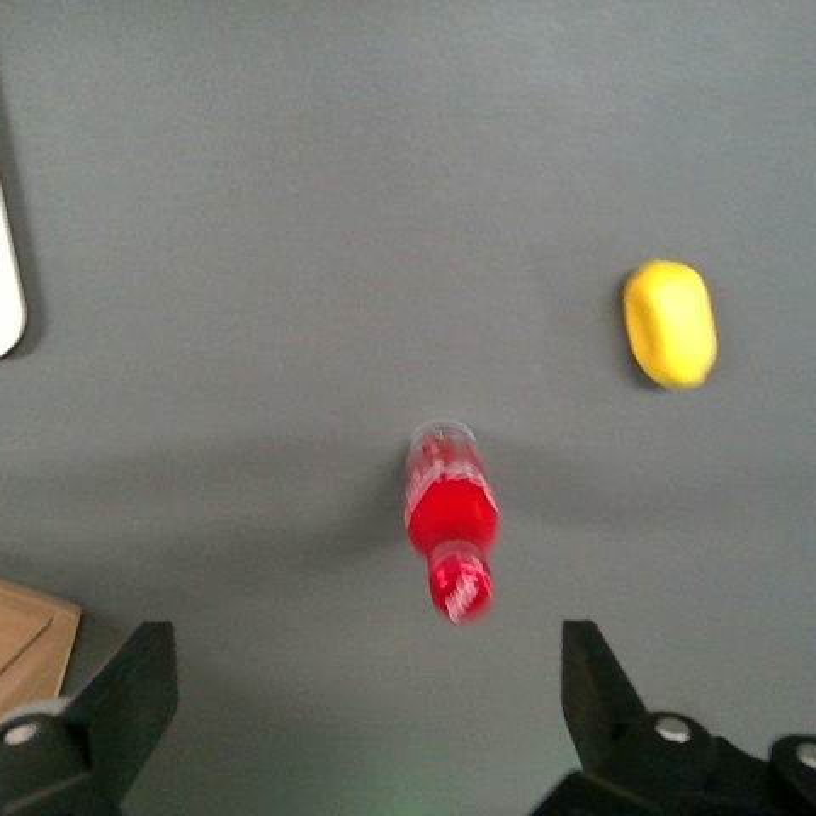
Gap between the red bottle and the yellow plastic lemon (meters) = 0.119
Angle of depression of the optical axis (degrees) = 76
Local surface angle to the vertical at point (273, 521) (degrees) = 90
